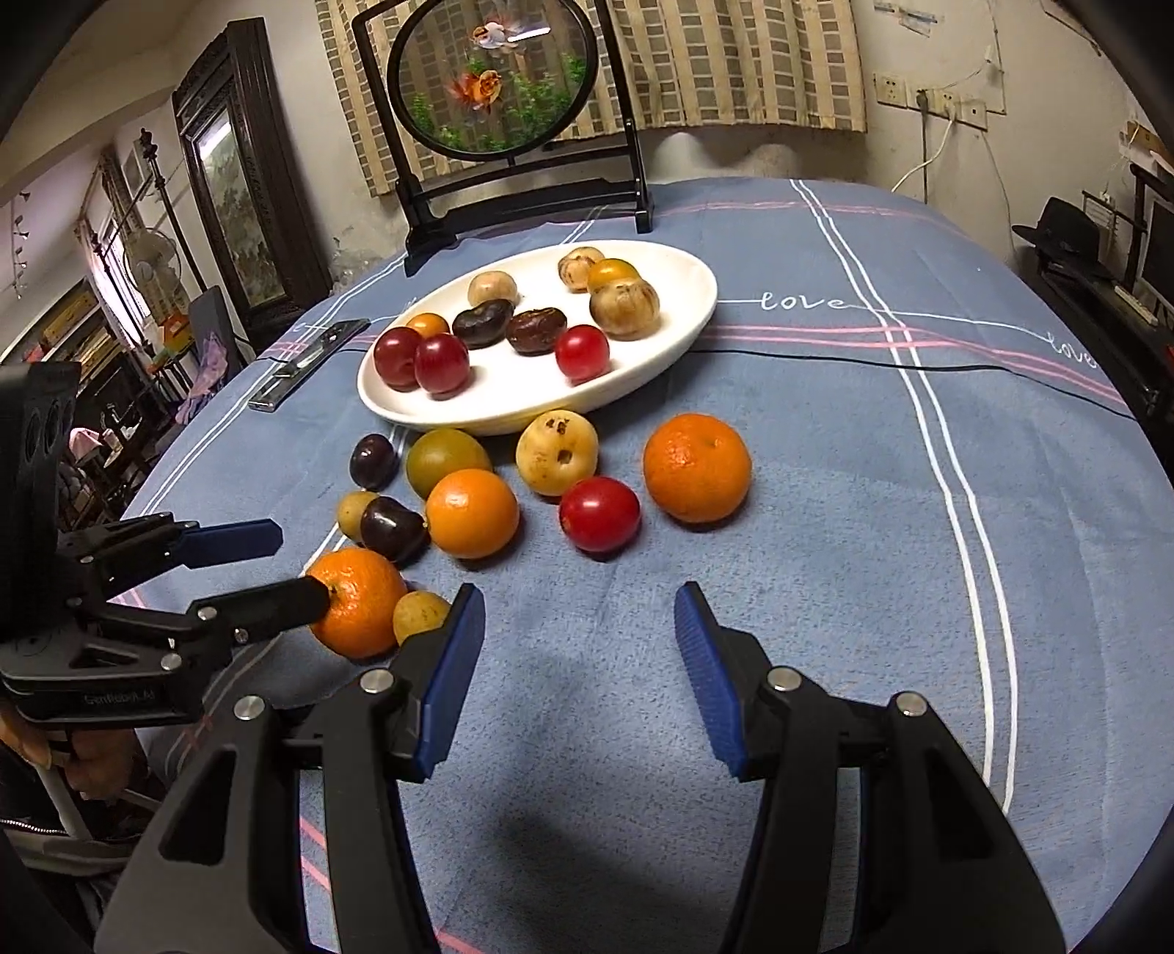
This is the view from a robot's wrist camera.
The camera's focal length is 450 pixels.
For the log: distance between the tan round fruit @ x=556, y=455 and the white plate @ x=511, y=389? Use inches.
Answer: Roughly 3.8 in.
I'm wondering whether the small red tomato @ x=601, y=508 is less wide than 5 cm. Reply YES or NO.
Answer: YES.
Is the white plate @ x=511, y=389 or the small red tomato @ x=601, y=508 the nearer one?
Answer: The small red tomato.
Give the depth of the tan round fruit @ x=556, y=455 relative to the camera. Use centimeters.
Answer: Roughly 19.1 cm.
